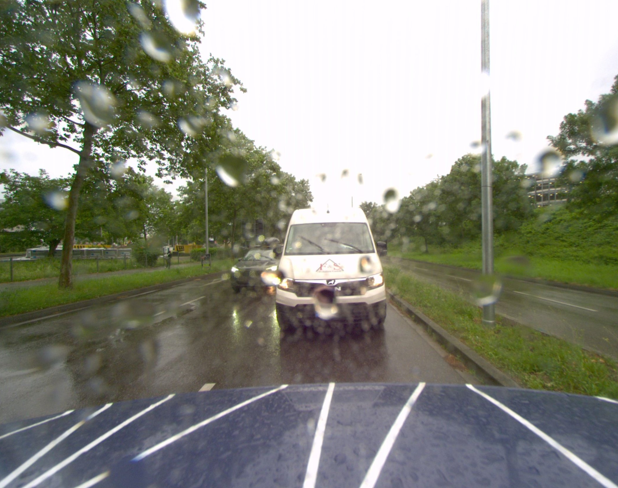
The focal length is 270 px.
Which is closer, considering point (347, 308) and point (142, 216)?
point (347, 308)

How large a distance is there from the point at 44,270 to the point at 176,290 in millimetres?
11433

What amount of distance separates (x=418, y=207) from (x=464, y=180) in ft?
44.6

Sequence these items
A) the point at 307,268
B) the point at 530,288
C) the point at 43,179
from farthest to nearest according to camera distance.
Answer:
the point at 43,179
the point at 530,288
the point at 307,268

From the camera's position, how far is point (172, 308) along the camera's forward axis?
835cm

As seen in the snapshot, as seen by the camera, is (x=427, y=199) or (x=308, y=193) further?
(x=308, y=193)

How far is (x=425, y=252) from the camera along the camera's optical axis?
38185 millimetres

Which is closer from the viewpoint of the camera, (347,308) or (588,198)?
(347,308)

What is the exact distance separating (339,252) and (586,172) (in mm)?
11379

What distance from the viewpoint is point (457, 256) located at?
28638 millimetres

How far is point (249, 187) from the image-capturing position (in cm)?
2254

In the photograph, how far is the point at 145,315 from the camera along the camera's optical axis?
7.54 m

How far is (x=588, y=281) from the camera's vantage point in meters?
9.53

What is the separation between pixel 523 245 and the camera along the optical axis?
24.5 meters

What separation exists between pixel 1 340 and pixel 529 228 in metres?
37.7

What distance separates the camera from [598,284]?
30.1 feet

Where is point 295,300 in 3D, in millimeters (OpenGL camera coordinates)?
(-192, -908, -4282)

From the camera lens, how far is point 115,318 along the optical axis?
731 centimetres

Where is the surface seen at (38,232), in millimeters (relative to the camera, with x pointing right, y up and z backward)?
(-23863, 1005, -26220)

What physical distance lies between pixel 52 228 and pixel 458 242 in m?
49.5

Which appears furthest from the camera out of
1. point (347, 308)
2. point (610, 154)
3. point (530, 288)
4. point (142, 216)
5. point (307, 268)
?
point (142, 216)

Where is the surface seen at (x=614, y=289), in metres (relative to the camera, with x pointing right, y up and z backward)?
(10.92, -1.63, -8.54)

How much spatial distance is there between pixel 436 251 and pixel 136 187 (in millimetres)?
38646
